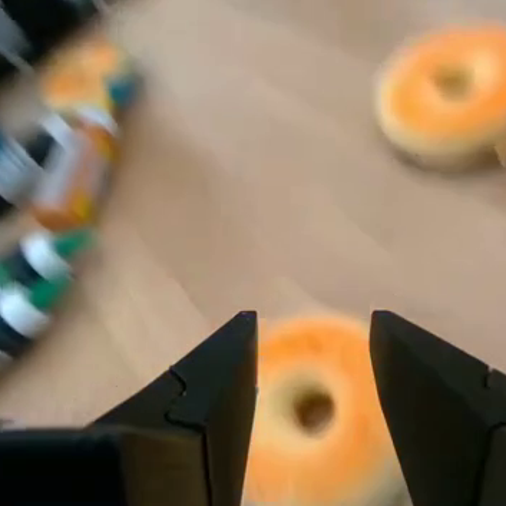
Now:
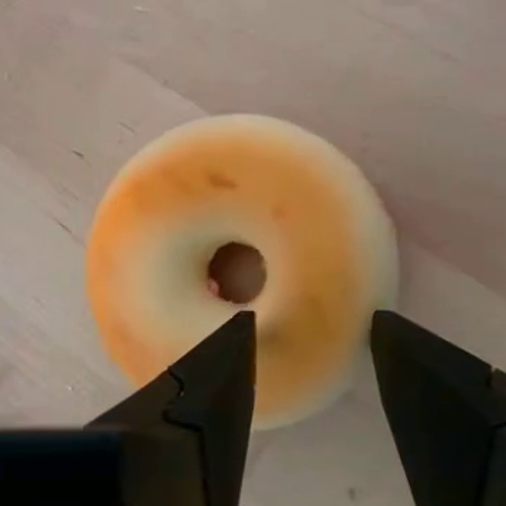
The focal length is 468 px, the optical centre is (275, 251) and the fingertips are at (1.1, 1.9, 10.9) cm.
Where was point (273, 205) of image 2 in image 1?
[341, 360]
